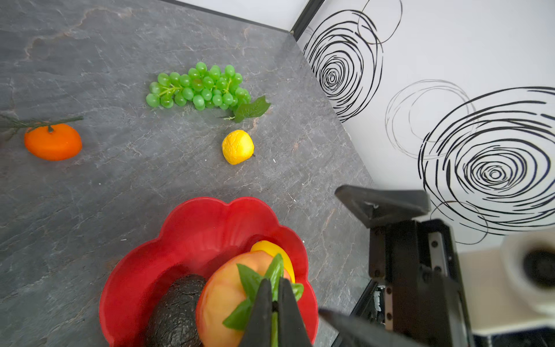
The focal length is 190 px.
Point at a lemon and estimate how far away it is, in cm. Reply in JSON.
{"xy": [238, 146], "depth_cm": 32.0}
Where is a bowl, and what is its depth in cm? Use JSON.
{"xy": [211, 230], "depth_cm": 27.3}
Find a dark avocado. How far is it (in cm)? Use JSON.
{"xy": [172, 324], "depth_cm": 18.5}
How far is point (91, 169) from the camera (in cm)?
24.1
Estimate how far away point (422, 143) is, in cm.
55.1
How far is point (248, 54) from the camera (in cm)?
50.1
